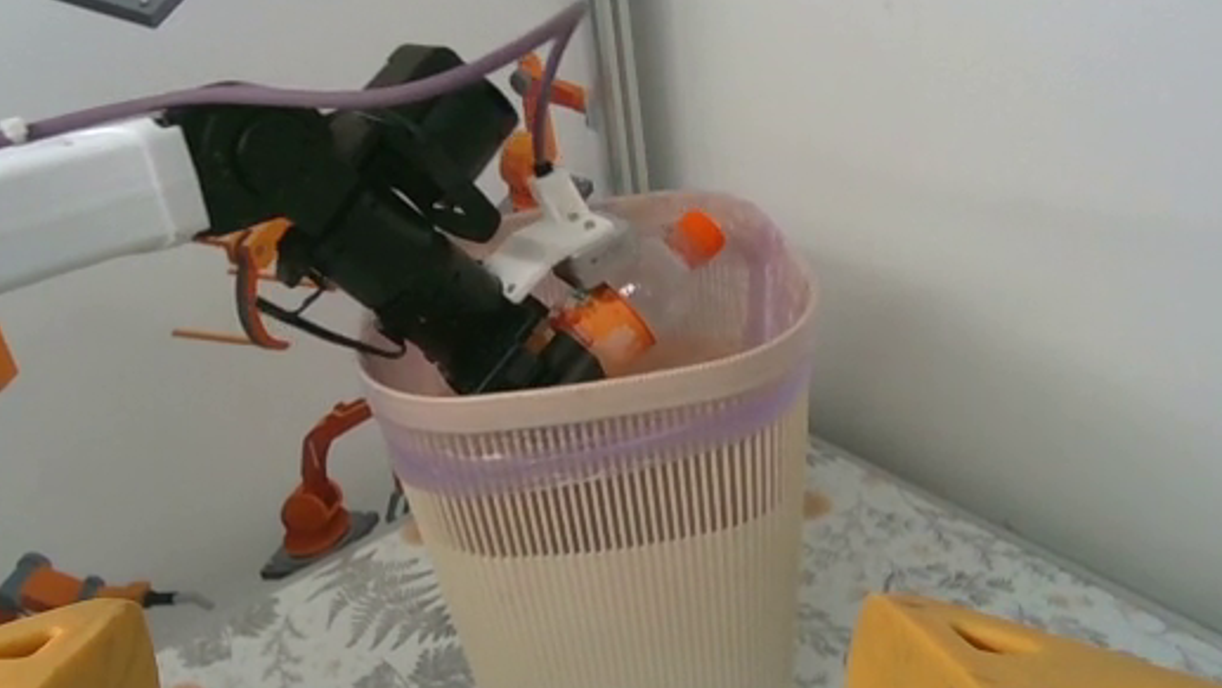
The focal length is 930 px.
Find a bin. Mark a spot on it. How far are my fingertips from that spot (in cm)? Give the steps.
Where the fingertips would meet: pixel (502, 644), depth ≈ 9.4 cm
Bin: pixel (613, 615), depth ≈ 49.5 cm
Forward = object depth - fingertip depth = 49.5 - 9.4 = 40.1 cm
Right of the fingertips ≈ 6.2 cm
Down from the fingertips ≈ 13.1 cm
Straight-line distance = √(forward² + right² + down²) = √(40.1² + 6.2² + 13.1²) = 42.6 cm
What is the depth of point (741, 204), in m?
0.59
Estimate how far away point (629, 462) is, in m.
0.45
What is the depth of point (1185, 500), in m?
0.62
